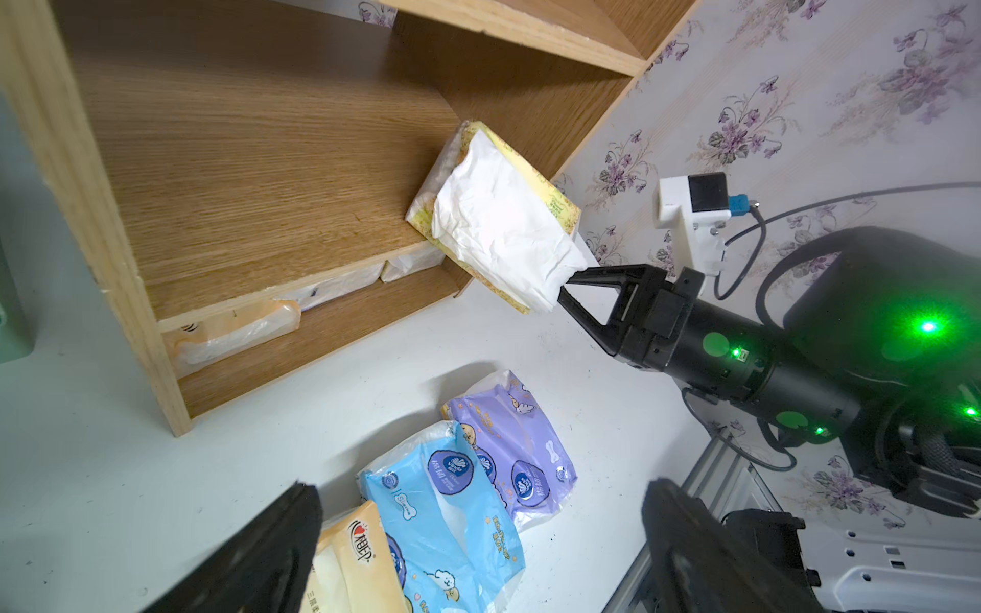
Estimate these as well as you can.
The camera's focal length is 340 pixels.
How far is the fingertip position from the cream-yellow bottom pack @ (352, 584)? Tell me briefly.
Answer:
Distance from the claw tips to the cream-yellow bottom pack @ (352, 584) is estimated at 0.22 meters.
The gripper tips — how far from the purple-and-white pack @ (522, 456)? Tell me briefly.
Answer:
Right now, the purple-and-white pack @ (522, 456) is 0.28 meters from the gripper tips.
